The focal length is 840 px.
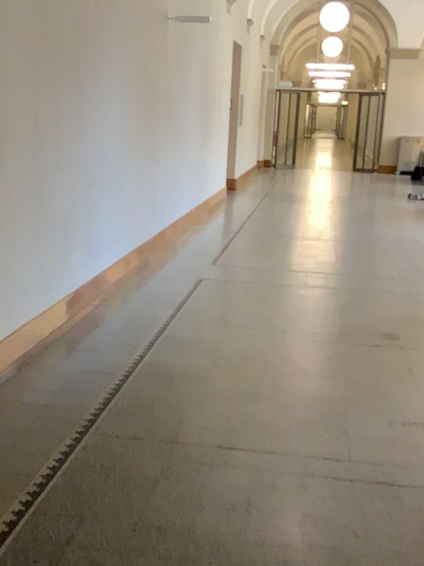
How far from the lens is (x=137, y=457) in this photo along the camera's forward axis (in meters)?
3.69

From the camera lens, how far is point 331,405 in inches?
175

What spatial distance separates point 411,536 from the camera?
3.13 metres

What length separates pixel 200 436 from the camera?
395cm

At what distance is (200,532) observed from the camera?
10.0ft

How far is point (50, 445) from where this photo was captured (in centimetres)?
376

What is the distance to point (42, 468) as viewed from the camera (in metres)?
3.50
